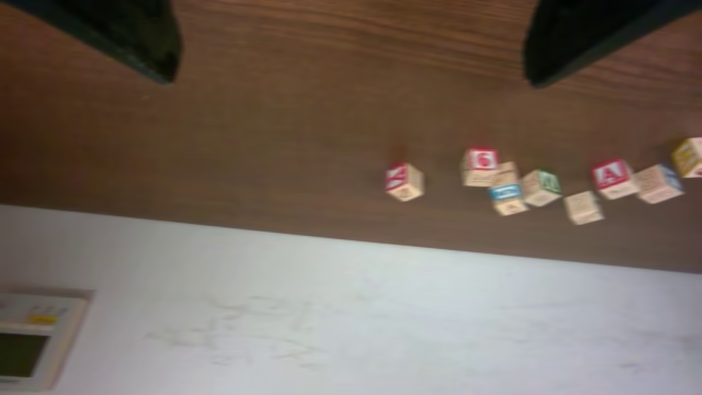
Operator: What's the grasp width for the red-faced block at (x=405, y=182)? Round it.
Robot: 4cm
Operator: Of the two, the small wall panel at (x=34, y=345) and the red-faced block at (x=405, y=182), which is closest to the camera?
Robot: the red-faced block
